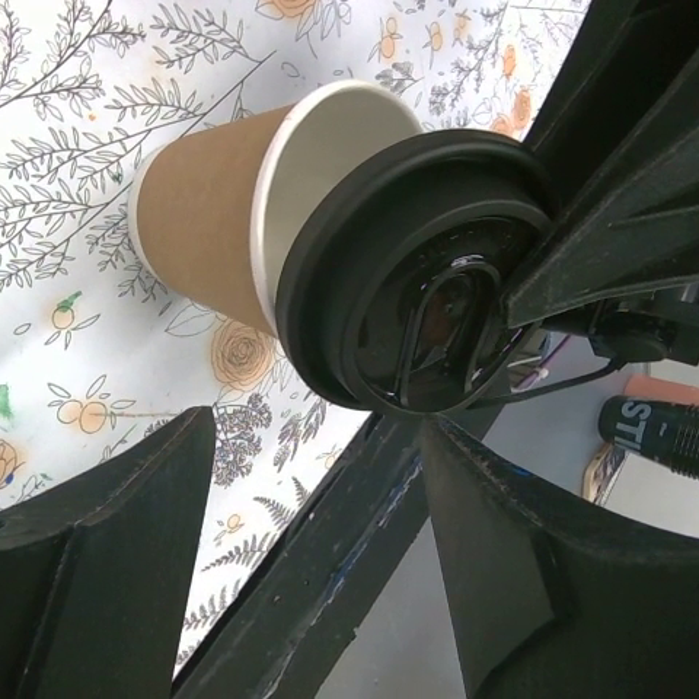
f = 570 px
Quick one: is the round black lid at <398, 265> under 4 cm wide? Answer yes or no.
no

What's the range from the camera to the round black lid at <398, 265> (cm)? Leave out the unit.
13.6

